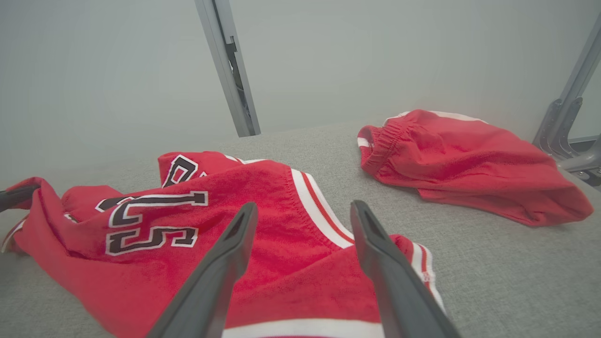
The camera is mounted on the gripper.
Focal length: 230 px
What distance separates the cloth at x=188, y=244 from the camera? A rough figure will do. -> about 7 inches
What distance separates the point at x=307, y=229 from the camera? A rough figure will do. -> about 6 inches
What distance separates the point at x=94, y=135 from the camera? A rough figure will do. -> about 26 inches
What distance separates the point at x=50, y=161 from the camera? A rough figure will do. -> about 28 inches
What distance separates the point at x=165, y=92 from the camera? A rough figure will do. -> about 24 inches
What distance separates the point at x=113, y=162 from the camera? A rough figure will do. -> about 16 inches
